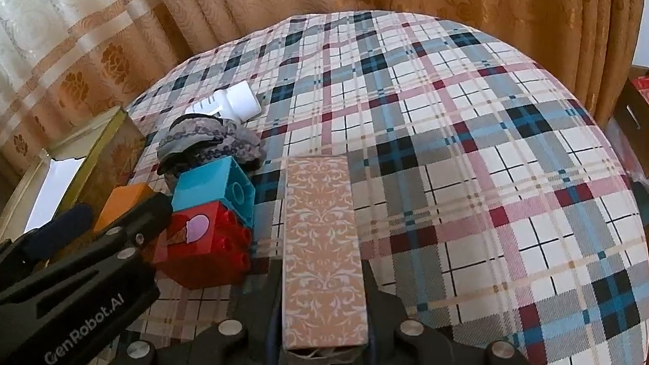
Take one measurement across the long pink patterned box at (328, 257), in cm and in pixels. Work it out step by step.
Real size ≈ 2.5 cm
Edge pixels: (282, 260), (360, 256)
Size in pixels = sqrt((360 - 282)^2 + (260 - 256)^2) = 78 px
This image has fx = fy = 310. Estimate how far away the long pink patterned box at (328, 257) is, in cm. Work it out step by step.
Depth = focal length * real size / size in pixels = 310 * 2.5 / 78 = 9.9 cm
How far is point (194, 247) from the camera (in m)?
0.134
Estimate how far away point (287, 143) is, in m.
0.209
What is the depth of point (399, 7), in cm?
39.1
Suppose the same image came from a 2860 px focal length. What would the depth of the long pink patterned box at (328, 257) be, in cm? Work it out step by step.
Depth = focal length * real size / size in pixels = 2860 * 2.5 / 78 = 91.7 cm
